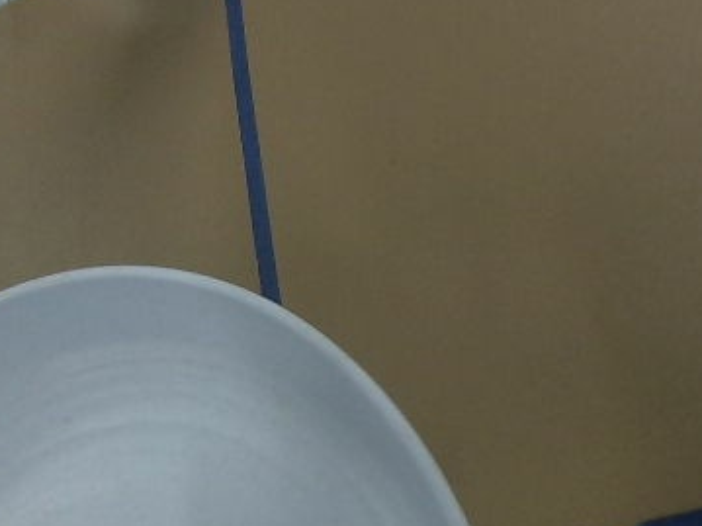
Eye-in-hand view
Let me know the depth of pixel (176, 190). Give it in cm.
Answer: 49.5 centimeters
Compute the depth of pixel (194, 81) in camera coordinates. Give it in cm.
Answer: 51.1 centimeters
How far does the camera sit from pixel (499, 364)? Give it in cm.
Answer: 37.1 centimeters
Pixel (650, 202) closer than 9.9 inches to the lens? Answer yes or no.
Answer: no
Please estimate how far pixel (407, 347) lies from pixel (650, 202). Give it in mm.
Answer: 121 millimeters
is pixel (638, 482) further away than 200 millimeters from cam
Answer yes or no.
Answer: yes
